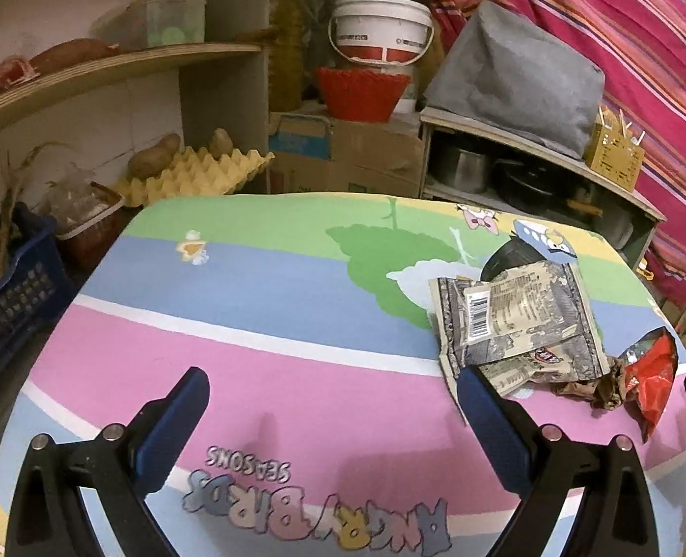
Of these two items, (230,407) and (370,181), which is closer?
(230,407)

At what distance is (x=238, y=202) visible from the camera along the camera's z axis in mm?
343

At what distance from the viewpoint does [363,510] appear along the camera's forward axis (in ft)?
0.39

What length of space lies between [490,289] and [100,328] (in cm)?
29.8

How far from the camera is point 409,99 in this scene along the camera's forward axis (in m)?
0.79

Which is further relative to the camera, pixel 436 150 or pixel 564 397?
pixel 436 150

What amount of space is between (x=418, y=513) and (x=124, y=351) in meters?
0.22

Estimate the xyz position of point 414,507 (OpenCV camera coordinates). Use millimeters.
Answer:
(38, 118, 121)

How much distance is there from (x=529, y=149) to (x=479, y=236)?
1.480ft

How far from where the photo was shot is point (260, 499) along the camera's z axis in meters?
0.12

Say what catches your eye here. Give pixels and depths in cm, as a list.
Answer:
- table [283, 326]: 21.0 cm
- grey cushion [518, 71]: 54.0 cm

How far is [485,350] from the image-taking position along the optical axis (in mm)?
175

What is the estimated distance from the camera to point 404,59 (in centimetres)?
68.5

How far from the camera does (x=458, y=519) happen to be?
113 mm

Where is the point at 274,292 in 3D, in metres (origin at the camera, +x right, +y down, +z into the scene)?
(-0.054, 0.011, 0.236)

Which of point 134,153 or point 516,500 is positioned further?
point 134,153

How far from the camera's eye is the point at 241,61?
524 millimetres

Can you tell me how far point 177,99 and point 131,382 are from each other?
763 mm
